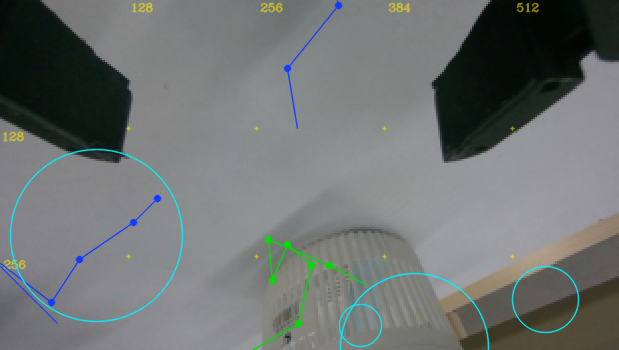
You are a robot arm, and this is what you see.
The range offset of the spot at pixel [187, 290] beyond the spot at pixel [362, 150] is 9.1 cm.
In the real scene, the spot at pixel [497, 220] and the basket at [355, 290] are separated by 15.3 cm, point to point.
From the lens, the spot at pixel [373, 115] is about 18.9 cm away.
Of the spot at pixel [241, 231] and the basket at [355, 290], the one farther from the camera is the spot at pixel [241, 231].
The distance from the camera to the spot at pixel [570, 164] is 23.6 cm.
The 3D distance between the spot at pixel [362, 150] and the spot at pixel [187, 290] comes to 21.5 cm.
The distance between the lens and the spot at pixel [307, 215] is 24.3 cm.
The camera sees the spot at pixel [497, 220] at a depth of 27.8 cm.
